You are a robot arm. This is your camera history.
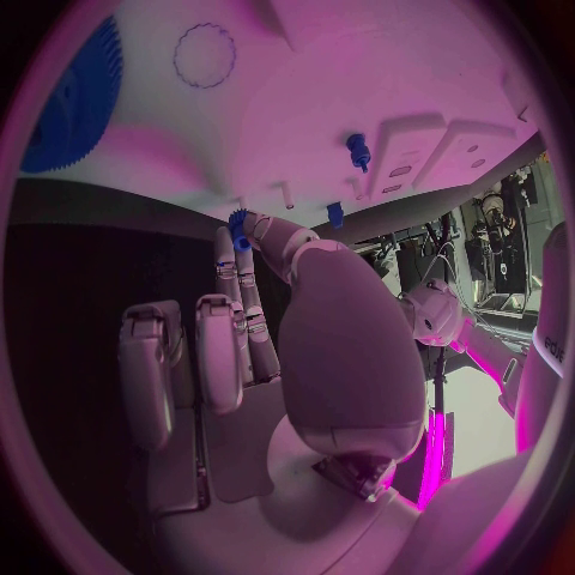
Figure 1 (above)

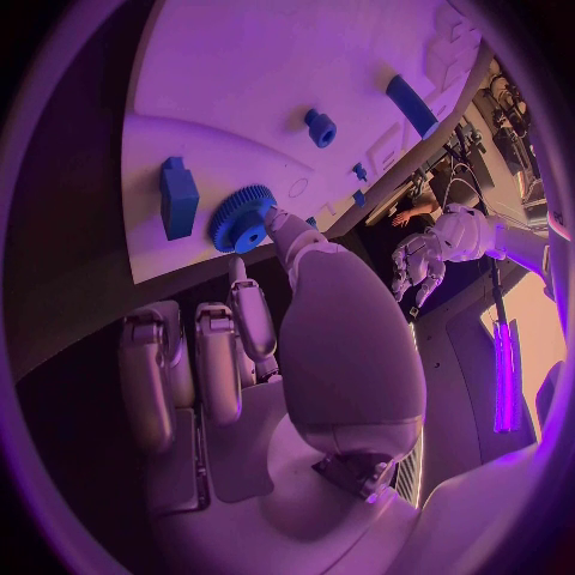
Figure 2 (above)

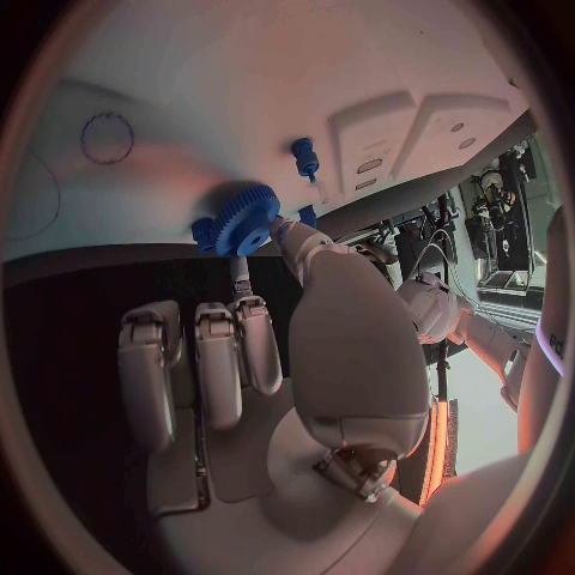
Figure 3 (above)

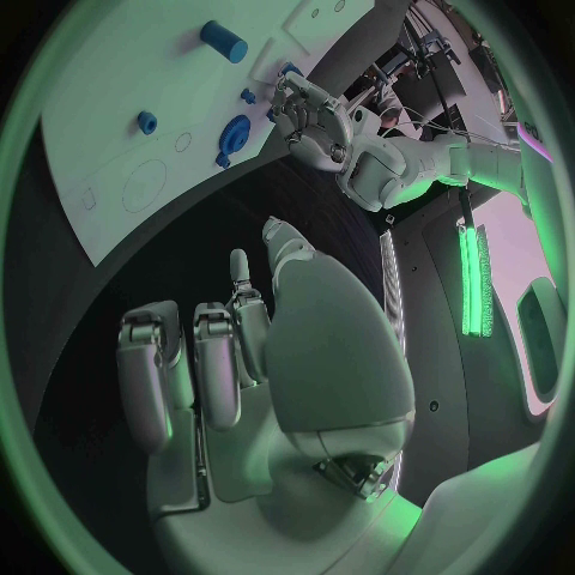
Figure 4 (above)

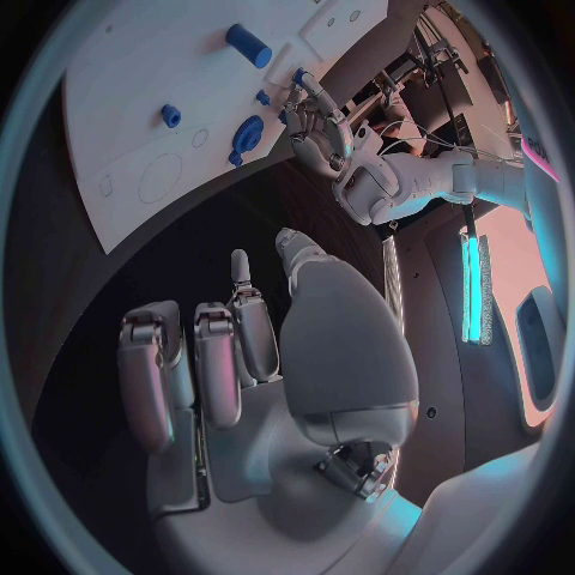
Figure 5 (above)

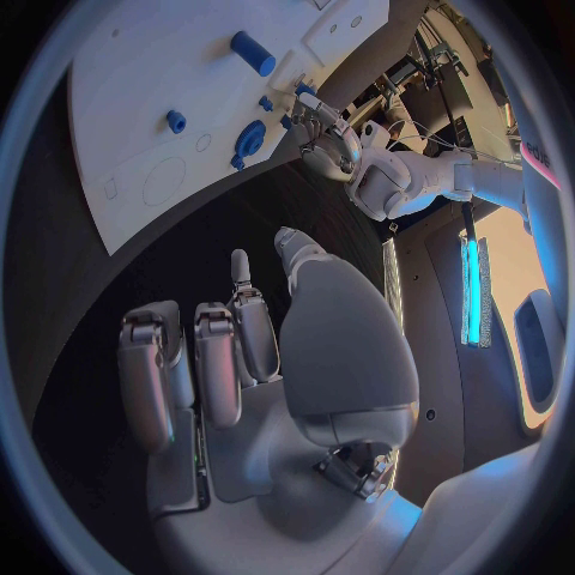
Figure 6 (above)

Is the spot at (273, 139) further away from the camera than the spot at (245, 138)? Yep.
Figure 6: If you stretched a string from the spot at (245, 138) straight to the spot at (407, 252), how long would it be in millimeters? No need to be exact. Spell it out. Two thousand five hundred seventy-nine millimetres.
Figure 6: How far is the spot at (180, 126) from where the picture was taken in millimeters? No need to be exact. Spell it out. Eighty-seven millimetres.
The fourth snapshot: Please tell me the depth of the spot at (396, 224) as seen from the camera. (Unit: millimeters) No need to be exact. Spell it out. Two thousand one hundred seventy-eight millimetres.
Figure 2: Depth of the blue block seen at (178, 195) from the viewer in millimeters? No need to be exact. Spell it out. Fifty-five millimetres.
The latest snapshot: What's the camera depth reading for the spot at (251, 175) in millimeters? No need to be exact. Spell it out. Four hundred forty-three millimetres.
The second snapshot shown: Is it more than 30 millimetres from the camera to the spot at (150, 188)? Yep.
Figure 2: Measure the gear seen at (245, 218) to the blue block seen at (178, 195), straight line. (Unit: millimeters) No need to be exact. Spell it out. Sixty-six millimetres.
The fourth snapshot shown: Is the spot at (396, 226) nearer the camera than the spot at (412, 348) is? Nope.
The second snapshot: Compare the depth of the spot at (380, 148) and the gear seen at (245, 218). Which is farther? The spot at (380, 148).
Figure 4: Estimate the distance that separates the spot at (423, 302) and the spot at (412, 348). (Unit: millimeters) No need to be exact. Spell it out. Four hundred thirty-seven millimetres.
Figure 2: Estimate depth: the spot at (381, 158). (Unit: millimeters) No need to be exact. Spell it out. One hundred eighty millimetres.
